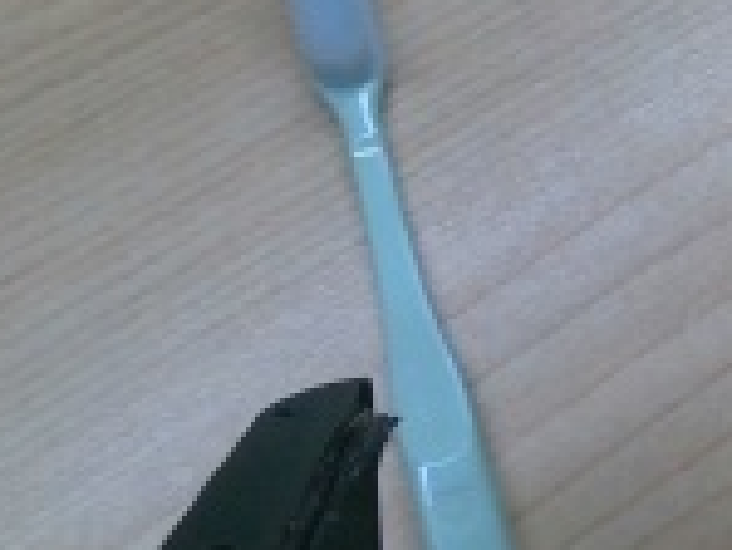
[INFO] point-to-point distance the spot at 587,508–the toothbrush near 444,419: 2.6 cm
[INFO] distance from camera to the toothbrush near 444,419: 16.1 cm
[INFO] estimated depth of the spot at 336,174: 17.2 cm
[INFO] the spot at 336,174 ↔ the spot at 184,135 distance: 2.5 cm
